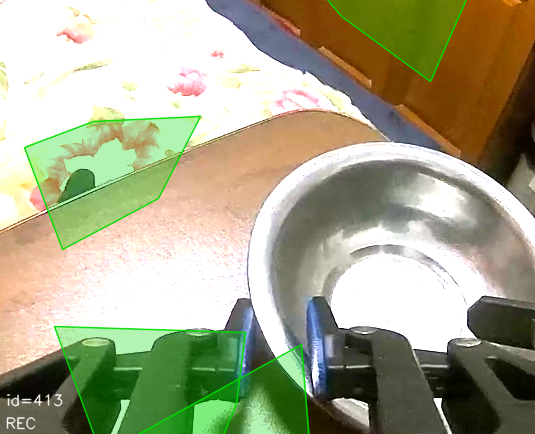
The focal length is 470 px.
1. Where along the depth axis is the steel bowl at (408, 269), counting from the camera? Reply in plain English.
That's 20.2cm.
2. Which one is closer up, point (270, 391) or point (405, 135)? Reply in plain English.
Point (270, 391), by the look of it.
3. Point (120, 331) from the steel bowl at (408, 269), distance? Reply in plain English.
They're about 12.4cm apart.
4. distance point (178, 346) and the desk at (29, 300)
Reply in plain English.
Estimated: 11.6cm.
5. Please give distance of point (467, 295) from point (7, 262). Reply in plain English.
Around 20.4cm, point to point.
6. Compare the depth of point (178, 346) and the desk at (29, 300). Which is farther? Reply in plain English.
Looks like the desk at (29, 300).
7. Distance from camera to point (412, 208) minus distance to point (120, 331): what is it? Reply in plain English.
2.8cm more distance.
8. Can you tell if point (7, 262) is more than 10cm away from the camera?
yes
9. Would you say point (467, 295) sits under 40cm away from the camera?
yes
